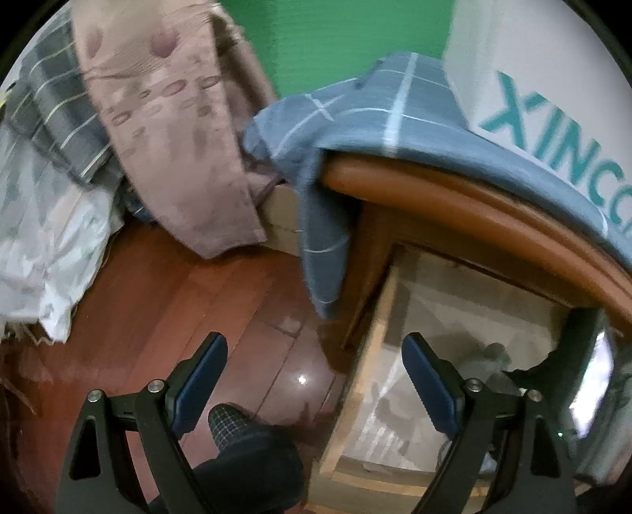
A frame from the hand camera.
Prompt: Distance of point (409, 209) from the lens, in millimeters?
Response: roughly 103 mm

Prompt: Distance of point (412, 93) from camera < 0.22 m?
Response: yes

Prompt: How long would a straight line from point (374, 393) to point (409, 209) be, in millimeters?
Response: roughly 217 mm

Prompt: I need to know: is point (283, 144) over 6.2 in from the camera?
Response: yes

